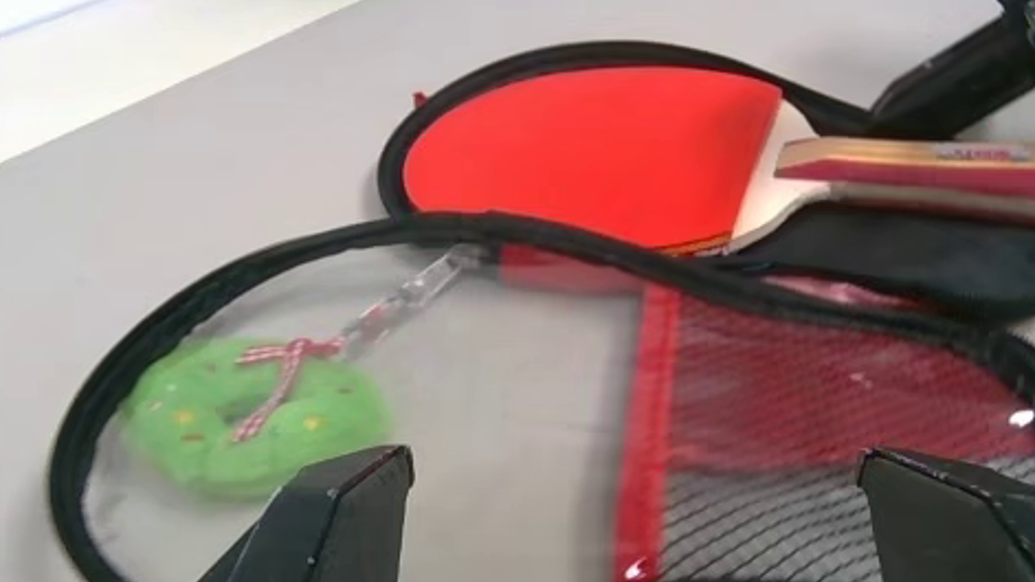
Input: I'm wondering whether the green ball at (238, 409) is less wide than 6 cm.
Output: nope
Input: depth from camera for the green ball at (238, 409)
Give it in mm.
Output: 252
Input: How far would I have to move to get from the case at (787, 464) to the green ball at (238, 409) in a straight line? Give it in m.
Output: 0.155
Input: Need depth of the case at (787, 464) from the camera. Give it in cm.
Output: 22.6
